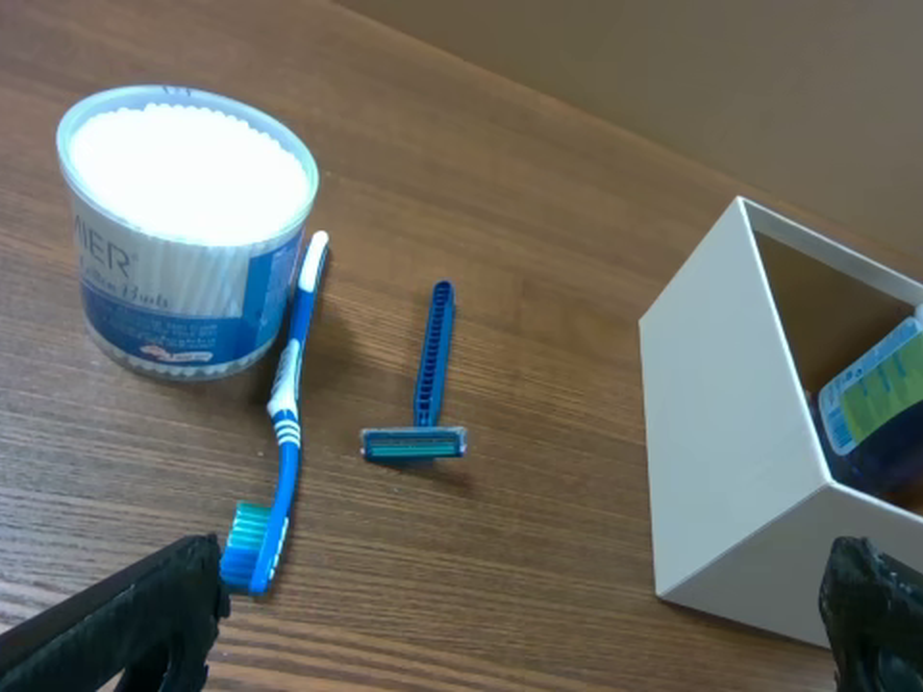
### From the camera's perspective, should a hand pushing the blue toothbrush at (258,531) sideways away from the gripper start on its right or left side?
Right

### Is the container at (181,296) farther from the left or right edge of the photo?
Right

